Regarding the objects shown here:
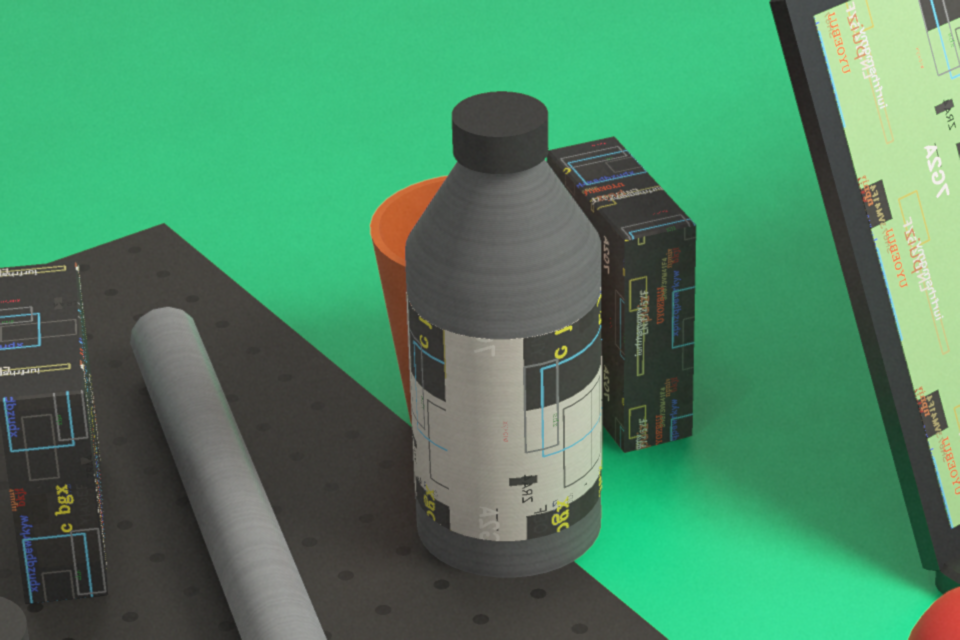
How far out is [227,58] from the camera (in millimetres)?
1274

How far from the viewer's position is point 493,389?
0.906 metres

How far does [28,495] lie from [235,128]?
334 millimetres

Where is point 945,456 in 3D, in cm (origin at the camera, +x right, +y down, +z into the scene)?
(15.0, 4.4, 93.0)

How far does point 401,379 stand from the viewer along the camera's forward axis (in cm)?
101.8

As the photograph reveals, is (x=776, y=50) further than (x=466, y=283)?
Yes

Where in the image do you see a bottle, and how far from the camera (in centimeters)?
[505, 351], 89.9 centimeters

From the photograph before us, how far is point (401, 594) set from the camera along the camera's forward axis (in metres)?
0.940

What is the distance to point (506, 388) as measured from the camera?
0.906 meters

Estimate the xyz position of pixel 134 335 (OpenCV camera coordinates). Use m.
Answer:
(-0.125, 0.006, 1.042)

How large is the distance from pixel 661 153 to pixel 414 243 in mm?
302

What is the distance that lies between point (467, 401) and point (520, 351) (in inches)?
1.03

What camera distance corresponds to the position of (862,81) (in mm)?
907

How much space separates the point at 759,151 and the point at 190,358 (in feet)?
0.955

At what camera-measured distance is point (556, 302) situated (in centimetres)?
89.5

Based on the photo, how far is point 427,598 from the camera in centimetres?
93.7

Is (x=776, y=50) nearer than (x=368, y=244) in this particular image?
No

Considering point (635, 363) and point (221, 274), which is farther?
point (221, 274)
